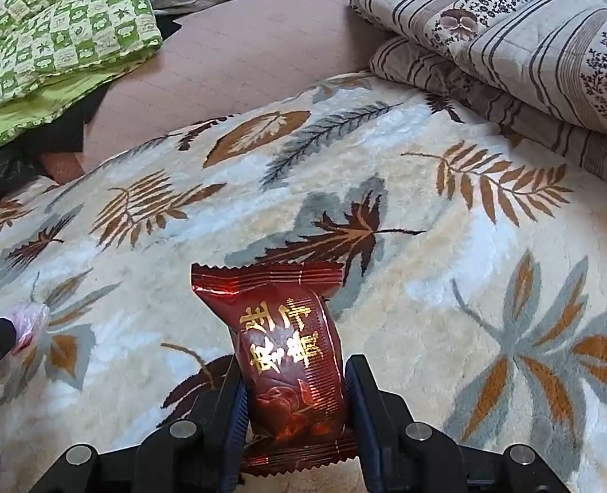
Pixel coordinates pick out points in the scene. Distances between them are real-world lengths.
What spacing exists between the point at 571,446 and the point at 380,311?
0.463 feet

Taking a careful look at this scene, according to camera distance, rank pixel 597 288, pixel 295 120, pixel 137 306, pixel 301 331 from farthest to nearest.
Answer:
pixel 295 120 > pixel 137 306 > pixel 597 288 > pixel 301 331

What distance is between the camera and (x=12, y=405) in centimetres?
18.5

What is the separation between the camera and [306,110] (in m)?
0.496

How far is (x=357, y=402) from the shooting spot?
8.9 cm

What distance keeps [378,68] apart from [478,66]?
243mm

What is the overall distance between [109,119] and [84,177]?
11.3cm

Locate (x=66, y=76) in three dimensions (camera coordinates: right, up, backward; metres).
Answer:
(-0.402, 0.303, -0.453)

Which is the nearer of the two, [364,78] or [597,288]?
[597,288]

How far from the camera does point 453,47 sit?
14.47 inches

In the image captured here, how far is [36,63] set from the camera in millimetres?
410

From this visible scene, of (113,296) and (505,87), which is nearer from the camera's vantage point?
(113,296)

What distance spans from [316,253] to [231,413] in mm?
191

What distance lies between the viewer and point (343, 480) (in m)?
0.135

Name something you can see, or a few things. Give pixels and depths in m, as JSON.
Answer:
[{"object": "red snack wrapper", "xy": [292, 357], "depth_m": 0.096}]

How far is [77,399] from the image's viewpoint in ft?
0.620

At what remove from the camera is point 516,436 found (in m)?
0.131

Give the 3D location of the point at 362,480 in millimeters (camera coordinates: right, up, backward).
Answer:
(28, -106, -134)
